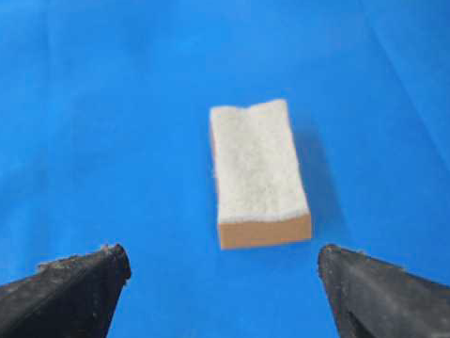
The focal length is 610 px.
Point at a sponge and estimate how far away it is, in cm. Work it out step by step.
Location: (261, 200)
Edge pixels: (216, 179), (298, 169)
Size in pixels = √((298 - 216)² + (179 - 169)²) = 83 px
Physical size ≈ 5.3 cm
Depth = focal length · physical size / size in pixels = 610 · 5.3 / 83 = 39.0 cm
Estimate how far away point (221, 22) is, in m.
0.547
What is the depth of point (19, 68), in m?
0.534
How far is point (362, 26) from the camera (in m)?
0.522
